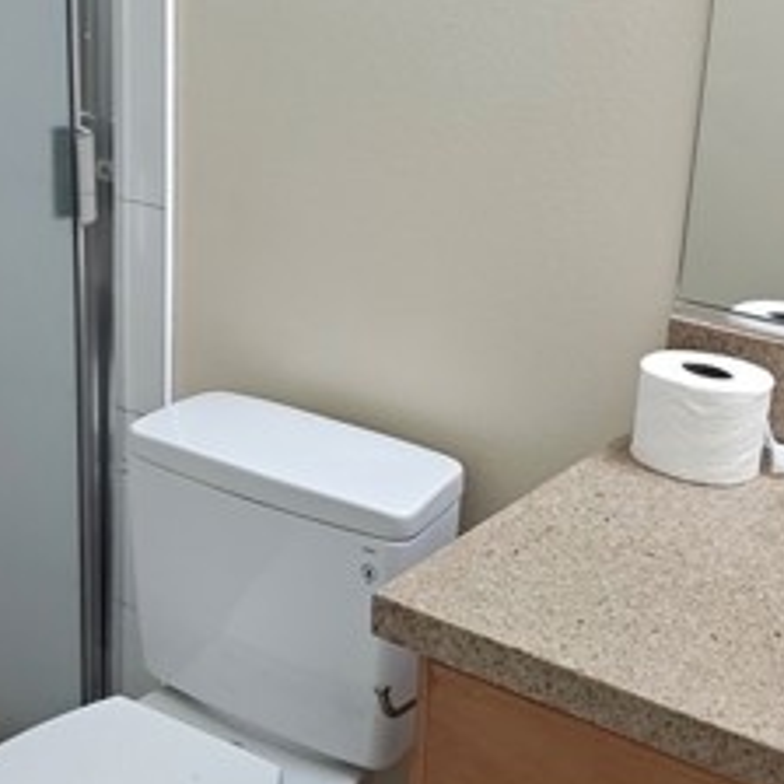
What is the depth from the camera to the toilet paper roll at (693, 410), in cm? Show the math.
Edges: (631, 420), (770, 420)
True size parallel to the image plane ≈ 13.7 cm
Apparent size = 770 − 631 = 139 px
Focal length ≈ 1620 px
Distance = focal length × true size ÷ apparent size = 1620 × 13.7 ÷ 139 = 159.7 cm
